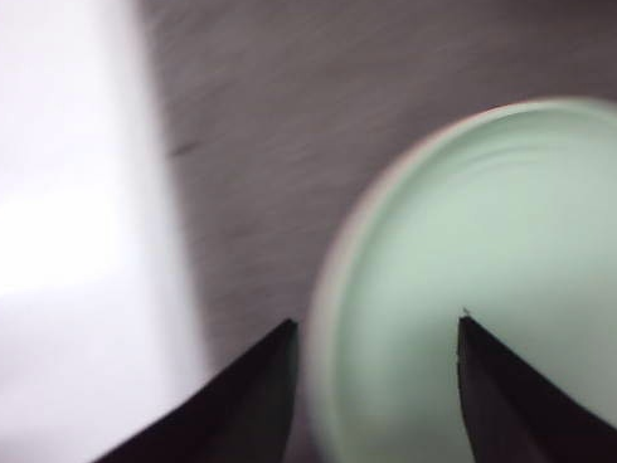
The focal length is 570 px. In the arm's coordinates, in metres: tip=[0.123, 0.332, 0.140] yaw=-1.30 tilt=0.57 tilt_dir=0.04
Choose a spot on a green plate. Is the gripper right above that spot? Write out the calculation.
Green plate: pixel (554, 278)
Going straight down, the gripper lands at: (336, 323)
Offset right in the picture: about 0.097 m
Offset up in the picture: about 0.020 m
Picture right, in the arm's axes = (cos(yaw), sin(yaw)) = (cos(-1.30), sin(-1.30)) = (0.267, -0.964)
Picture up, in the arm's axes = (-sin(yaw), cos(yaw)) = (0.964, 0.267)
Move = offset right * picture right + offset up * picture up = 0.097 * (0.267, -0.964) + 0.020 * (0.964, 0.267) = (0.045, -0.088) m
Goal = tip + move = (0.123, 0.332) + (0.045, -0.088) = (0.168, 0.244) m
Distance to move = sqrt(0.045^2 + (-0.088)^2) = 0.099 m
Lined up (within 0.02 m)? 0.099 >= 0.02, so no
